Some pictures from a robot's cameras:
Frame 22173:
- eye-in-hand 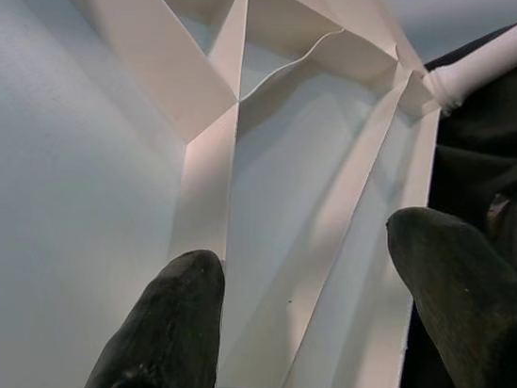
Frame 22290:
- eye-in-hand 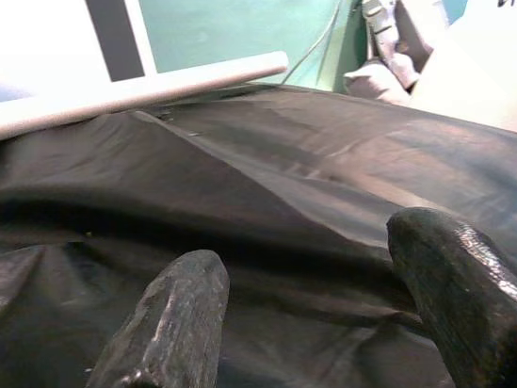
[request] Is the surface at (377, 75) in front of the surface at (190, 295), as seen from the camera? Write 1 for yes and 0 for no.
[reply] 0
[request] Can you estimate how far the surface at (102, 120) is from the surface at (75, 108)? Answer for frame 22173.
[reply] Roughly 0.9 centimeters.
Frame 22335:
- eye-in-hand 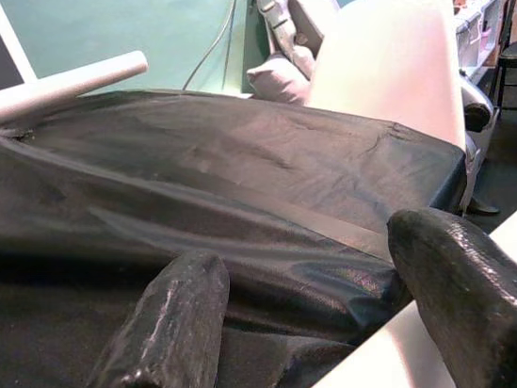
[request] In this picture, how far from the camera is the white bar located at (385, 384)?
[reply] 8.0 centimeters from the camera.
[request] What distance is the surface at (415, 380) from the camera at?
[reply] The camera is 8.0 centimeters from the surface at (415, 380).
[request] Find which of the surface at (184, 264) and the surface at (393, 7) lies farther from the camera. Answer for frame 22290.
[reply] The surface at (393, 7).
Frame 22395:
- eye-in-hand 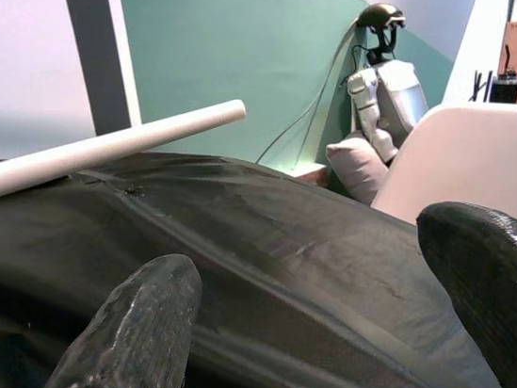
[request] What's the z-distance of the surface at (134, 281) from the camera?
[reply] About 8.4 centimeters.
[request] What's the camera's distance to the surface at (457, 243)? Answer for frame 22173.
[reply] It's 7.3 centimeters away.
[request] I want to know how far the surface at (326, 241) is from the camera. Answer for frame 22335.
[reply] Looks like 13.2 centimeters.
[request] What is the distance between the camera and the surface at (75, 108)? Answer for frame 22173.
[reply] Looks like 13.3 centimeters.
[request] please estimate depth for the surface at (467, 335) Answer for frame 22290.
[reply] The surface at (467, 335) sits about 6.6 centimeters away.
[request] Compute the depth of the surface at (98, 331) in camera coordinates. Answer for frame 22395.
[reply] 6.7 centimeters.
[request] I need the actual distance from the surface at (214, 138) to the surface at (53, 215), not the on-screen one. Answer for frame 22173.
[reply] It comes to 6.0 centimeters.
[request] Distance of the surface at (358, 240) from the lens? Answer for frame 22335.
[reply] 13.4 centimeters.
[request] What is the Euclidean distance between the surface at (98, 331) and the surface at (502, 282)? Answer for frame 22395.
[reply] About 7.4 centimeters apart.
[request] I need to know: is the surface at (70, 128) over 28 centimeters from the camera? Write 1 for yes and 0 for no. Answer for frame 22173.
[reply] 0
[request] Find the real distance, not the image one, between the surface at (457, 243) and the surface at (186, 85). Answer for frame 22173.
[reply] Estimated: 11.6 centimeters.
